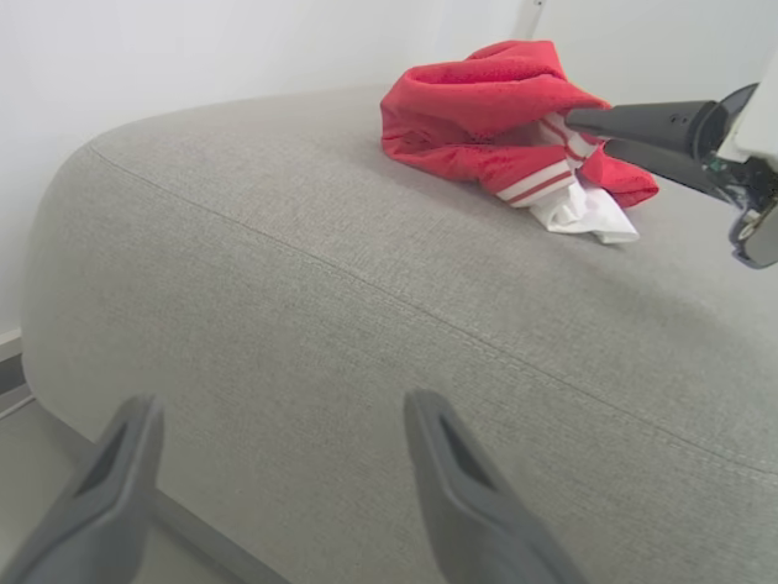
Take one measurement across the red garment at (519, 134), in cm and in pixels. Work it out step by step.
Actual span ≈ 11.3 cm
Opposite edges: (519, 41), (519, 205)
Apparent span = 205 - 41 = 164 px
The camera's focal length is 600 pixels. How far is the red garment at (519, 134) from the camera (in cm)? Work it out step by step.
Depth = focal length * actual span / apparent span = 600 * 11.3 / 164 = 41.3 cm
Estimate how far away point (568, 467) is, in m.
0.300
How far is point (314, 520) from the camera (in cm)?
38.5
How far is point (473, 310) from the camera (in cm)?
33.0
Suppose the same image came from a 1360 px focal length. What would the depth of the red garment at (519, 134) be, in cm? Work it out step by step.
Depth = focal length * actual span / apparent span = 1360 * 11.3 / 164 = 93.7 cm
